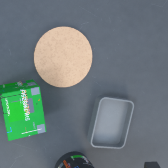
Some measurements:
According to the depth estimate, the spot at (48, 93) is 375 mm from the camera.
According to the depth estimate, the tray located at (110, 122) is 426 mm from the camera.
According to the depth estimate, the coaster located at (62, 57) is 369 mm from the camera.
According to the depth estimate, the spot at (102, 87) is 410 mm from the camera.
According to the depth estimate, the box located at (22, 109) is 301 mm from the camera.
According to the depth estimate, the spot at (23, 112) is 302 mm from the camera.
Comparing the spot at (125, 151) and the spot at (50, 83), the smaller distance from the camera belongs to the spot at (50, 83).
